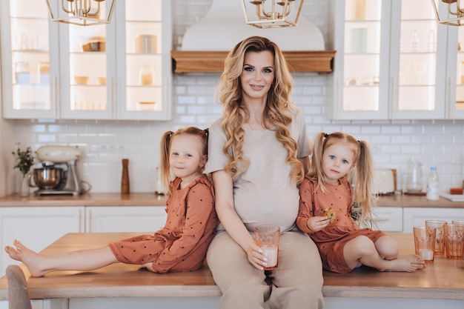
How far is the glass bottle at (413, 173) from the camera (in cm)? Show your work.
Opposite edges: (412, 157), (412, 193)
Actual size ≈ 28.7 cm
Size in pixels = 193 - 157 = 36 px
Focal length ≈ 510 px
Distance = focal length * actual size / size in pixels = 510 * 28.7 / 36 = 406.6 cm
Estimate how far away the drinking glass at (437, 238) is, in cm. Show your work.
Opposite edges: (437, 220), (435, 255)
Actual size ≈ 14.5 cm
Size in pixels = sqrt((437 - 435)^2 + (255 - 220)^2) = 35 px
Distance = focal length * actual size / size in pixels = 510 * 14.5 / 35 = 211.3 cm
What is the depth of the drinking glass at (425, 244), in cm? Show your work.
Opposite edges: (424, 226), (424, 261)
Actual size ≈ 13.5 cm
Size in pixels = 261 - 226 = 35 px
Distance = focal length * actual size / size in pixels = 510 * 13.5 / 35 = 196.7 cm
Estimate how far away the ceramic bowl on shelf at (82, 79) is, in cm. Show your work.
Opposite edges: (74, 79), (88, 79)
Actual size ≈ 10.6 cm
Size in pixels = 88 - 74 = 14 px
Distance = focal length * actual size / size in pixels = 510 * 10.6 / 14 = 386.1 cm
